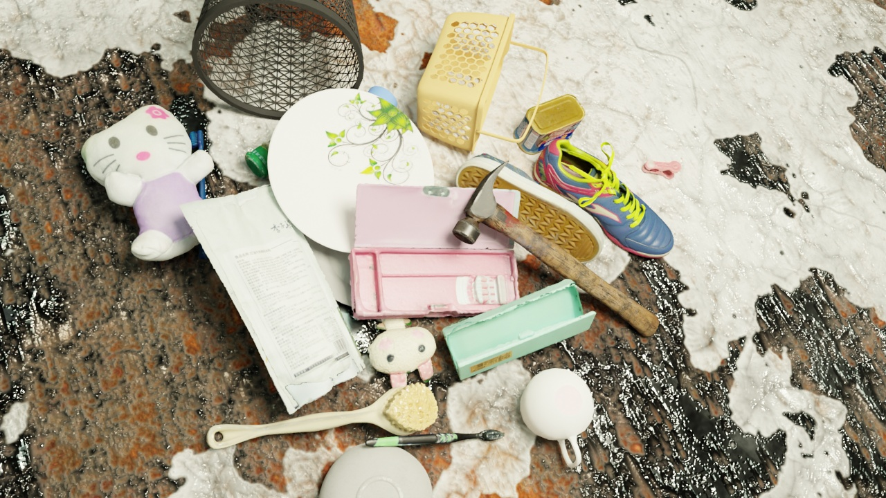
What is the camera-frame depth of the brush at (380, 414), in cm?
75.6
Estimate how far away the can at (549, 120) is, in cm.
97.8
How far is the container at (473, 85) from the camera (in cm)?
93.5
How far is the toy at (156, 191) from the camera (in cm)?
80.3
